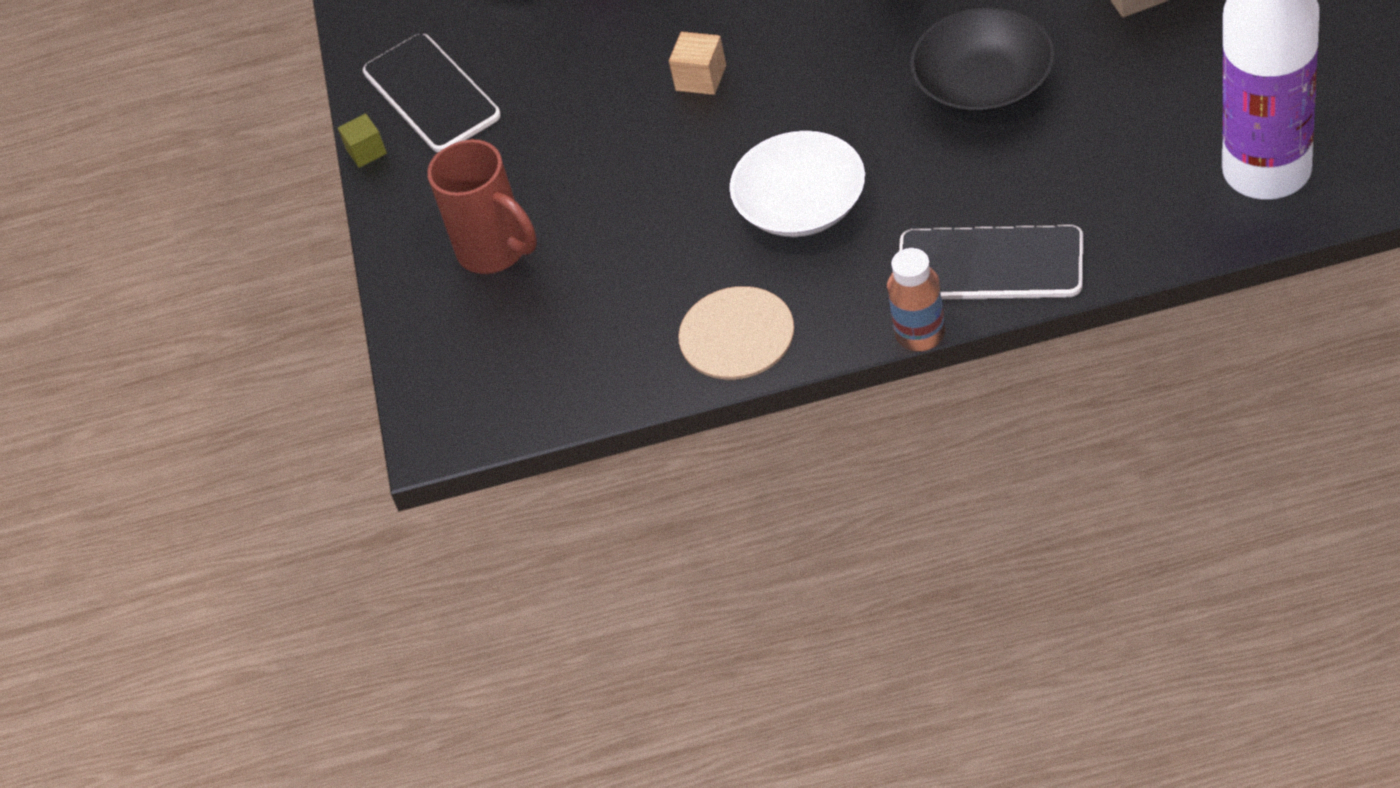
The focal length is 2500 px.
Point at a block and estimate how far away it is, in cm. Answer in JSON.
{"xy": [362, 140], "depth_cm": 234.3}
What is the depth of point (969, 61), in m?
2.316
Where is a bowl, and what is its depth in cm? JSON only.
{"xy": [982, 59], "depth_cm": 231.5}
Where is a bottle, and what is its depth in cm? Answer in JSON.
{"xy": [915, 301], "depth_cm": 207.1}
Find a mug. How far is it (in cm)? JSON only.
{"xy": [479, 207], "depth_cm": 218.7}
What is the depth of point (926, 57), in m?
2.308
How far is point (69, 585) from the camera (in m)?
2.975
